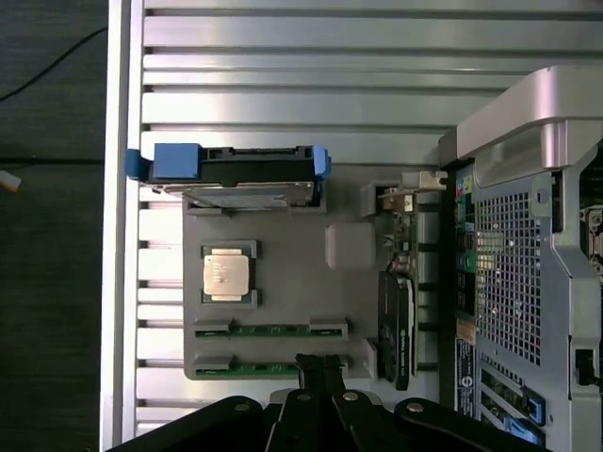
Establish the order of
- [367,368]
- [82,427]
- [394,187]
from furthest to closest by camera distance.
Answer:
[82,427]
[367,368]
[394,187]

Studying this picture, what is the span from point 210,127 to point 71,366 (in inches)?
47.54

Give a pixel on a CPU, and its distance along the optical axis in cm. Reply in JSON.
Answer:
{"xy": [227, 273], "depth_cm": 35.2}

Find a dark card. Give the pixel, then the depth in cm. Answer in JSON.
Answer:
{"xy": [395, 330], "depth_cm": 29.7}

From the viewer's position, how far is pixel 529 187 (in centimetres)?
24.0

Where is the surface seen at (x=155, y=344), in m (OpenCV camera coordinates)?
(-0.146, 0.115, 0.372)

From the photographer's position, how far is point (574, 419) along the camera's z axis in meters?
0.201

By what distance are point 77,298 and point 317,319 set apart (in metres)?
1.156

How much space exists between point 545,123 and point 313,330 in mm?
244

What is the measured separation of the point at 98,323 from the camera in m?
1.216

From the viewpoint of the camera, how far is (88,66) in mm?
1262

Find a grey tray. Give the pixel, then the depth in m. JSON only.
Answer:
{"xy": [293, 273], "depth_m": 0.365}

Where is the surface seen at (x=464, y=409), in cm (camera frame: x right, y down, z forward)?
(15.7, 17.1, 35.2)

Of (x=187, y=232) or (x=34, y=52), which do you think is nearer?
(x=187, y=232)

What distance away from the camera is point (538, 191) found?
0.220 meters

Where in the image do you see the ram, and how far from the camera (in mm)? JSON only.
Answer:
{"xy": [250, 368], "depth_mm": 352}

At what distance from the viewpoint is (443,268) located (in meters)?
0.361

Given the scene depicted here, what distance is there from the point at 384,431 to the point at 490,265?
0.246 metres

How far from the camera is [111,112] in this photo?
1.243 feet

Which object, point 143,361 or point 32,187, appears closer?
point 143,361

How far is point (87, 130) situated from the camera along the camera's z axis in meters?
1.250

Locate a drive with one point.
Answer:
[246, 193]
